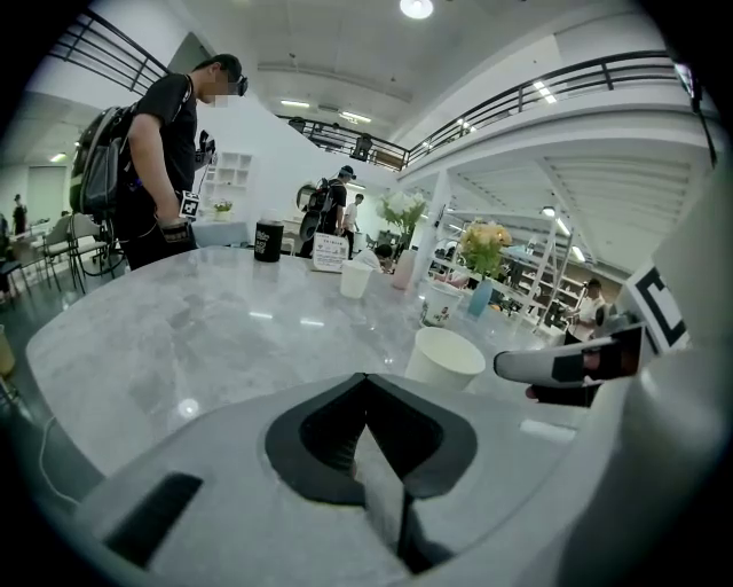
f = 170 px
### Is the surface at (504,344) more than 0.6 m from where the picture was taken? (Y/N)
N

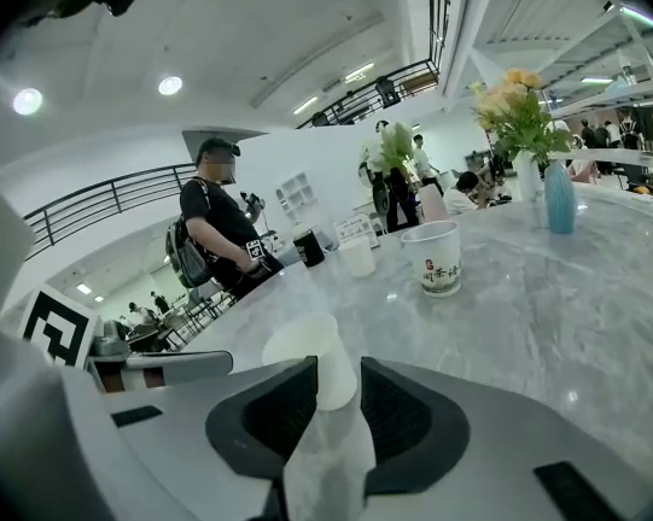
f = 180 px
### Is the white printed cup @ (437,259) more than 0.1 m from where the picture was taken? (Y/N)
Y

